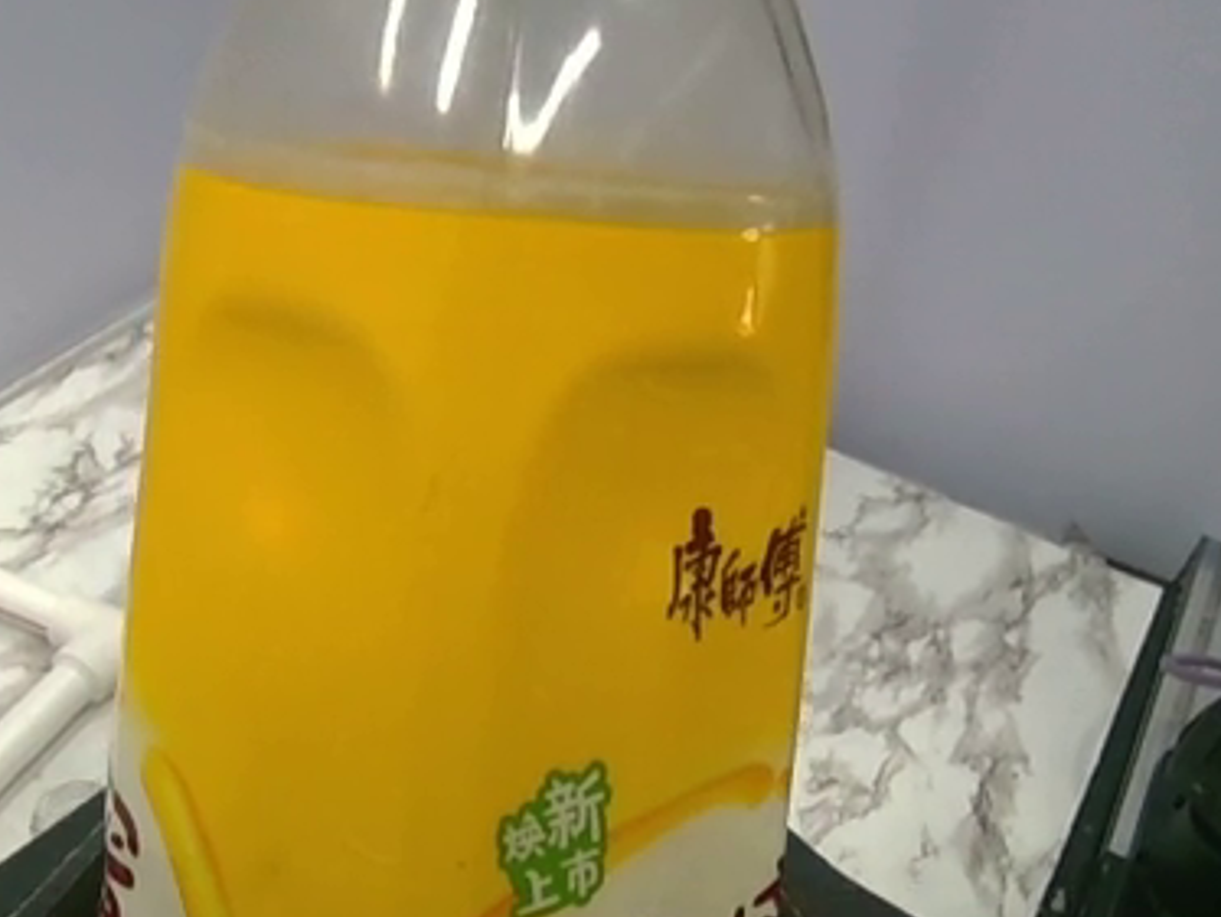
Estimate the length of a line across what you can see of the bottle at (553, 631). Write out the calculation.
Physical size ≈ 4.7 cm
Endpoints: (132, 592), (802, 655)
Size in pixels = √((802 − 132)² + (655 − 592)²) = 673 px
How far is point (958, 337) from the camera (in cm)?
85.7
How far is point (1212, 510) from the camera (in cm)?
83.2
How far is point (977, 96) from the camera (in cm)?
76.3
